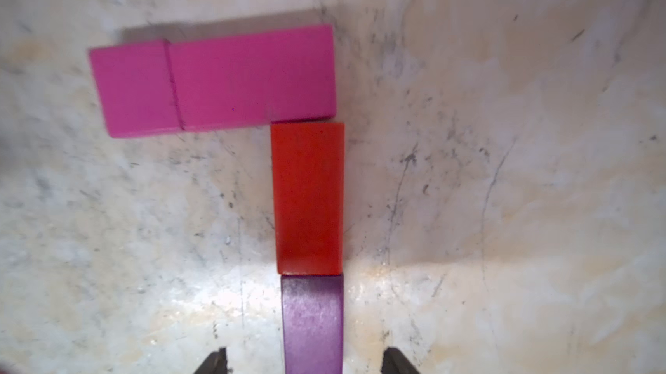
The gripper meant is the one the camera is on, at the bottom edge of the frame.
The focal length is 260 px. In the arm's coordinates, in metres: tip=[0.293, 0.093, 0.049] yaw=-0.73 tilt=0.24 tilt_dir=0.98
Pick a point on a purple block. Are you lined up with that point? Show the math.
Purple block: pixel (310, 294)
Where the gripper would land: (303, 320)
Error right in the image ≈ 0.004 m
Error up in the image ≈ 0.014 m
Image right, in the arm's axes = (cos(yaw), sin(yaw)) = (cos(-0.73), sin(-0.73)) = (0.745, -0.667)
Image up, in the arm's axes = (-sin(yaw), cos(yaw)) = (0.667, 0.745)
Move = error right · image right + error up · image up = 0.004 · (0.745, -0.667) + 0.014 · (0.667, 0.745) = (0.012, 0.008) m
Goal = tip + move = (0.293, 0.093) + (0.012, 0.008) = (0.305, 0.101) m
Distance to move = √(0.012² + 0.008²) = 0.014 m
Lined up (within 0.02 m)? 0.014 < 0.02, so yes
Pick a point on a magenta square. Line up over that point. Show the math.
Magenta square: pixel (129, 68)
Where the gripper would land: (303, 320)
Error right in the image ≈ -0.069 m
Error up in the image ≈ 0.102 m
Image right, in the arm's axes = (cos(yaw), sin(yaw)) = (cos(-0.73), sin(-0.73)) = (0.745, -0.667)
Image up, in the arm's axes = (-sin(yaw), cos(yaw)) = (0.667, 0.745)
Move = error right · image right + error up · image up = -0.069 · (0.745, -0.667) + 0.102 · (0.667, 0.745) = (0.017, 0.122) m
Goal = tip + move = (0.293, 0.093) + (0.017, 0.122) = (0.310, 0.215) m
Distance to move = √(0.017² + 0.122²) = 0.123 m
Already lined up (within 0.02 m)? 0.123 ≥ 0.02, so no
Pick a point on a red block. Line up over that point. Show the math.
Red block: pixel (308, 145)
Where the gripper would land: (303, 320)
Error right in the image ≈ 0.001 m
Error up in the image ≈ 0.076 m
Image right, in the arm's axes = (cos(yaw), sin(yaw)) = (cos(-0.73), sin(-0.73)) = (0.745, -0.667)
Image up, in the arm's axes = (-sin(yaw), cos(yaw)) = (0.667, 0.745)
Move = error right · image right + error up · image up = 0.001 · (0.745, -0.667) + 0.076 · (0.667, 0.745) = (0.051, 0.056) m
Goal = tip + move = (0.293, 0.093) + (0.051, 0.056) = (0.344, 0.149) m
Distance to move = √(0.051² + 0.056²) = 0.076 m
Already lined up (within 0.02 m)? 0.076 ≥ 0.02, so no
